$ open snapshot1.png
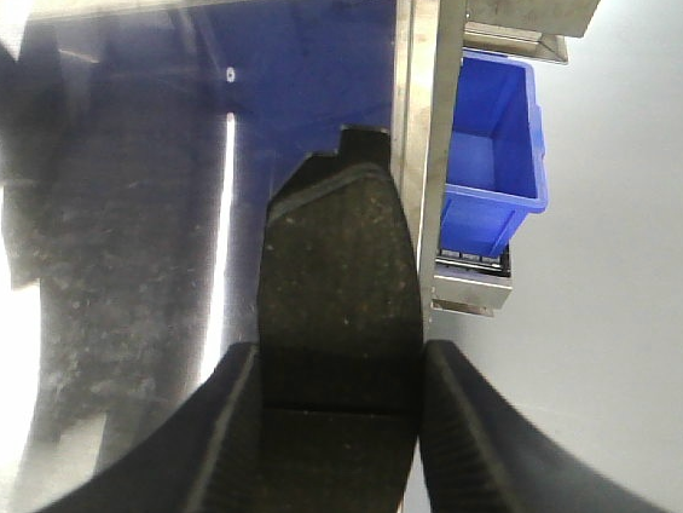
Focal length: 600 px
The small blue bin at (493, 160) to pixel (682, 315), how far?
Approx. 48.2 centimeters

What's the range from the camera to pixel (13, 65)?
Approx. 50.4 centimeters

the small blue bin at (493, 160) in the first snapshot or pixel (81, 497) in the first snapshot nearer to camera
Pixel (81, 497) in the first snapshot

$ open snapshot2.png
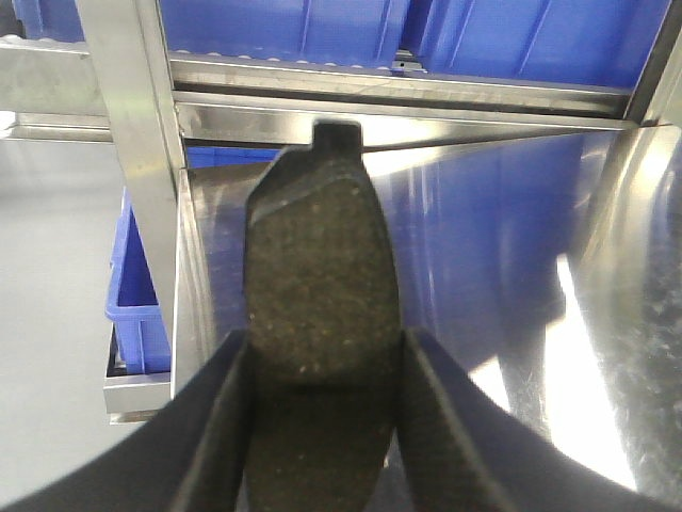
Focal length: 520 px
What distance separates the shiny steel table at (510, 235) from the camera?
Approx. 48.4 centimeters

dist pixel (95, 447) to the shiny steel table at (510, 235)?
Approx. 97.2 centimeters

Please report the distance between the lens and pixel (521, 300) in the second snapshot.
Approx. 41.7 centimeters

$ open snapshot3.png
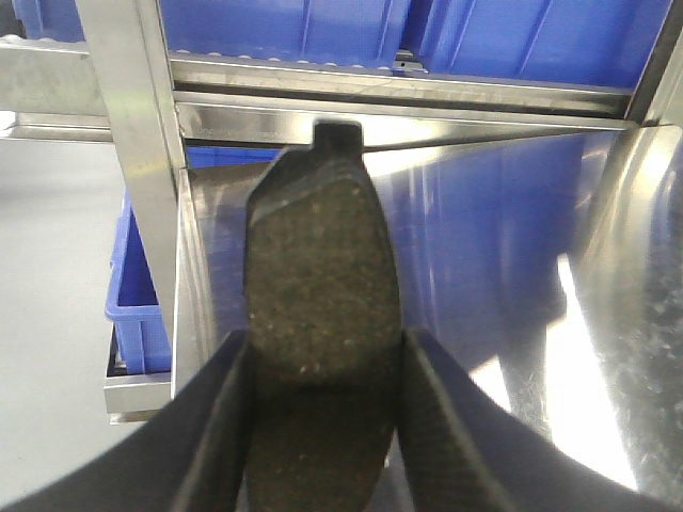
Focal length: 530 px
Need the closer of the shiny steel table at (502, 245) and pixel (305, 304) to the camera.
Pixel (305, 304)

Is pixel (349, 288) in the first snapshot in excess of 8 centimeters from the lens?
Yes

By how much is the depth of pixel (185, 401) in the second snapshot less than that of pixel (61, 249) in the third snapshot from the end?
29.8 centimeters

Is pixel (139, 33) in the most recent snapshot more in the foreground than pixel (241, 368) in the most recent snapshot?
No

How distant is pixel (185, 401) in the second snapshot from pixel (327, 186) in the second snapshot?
Approx. 4.5 centimeters

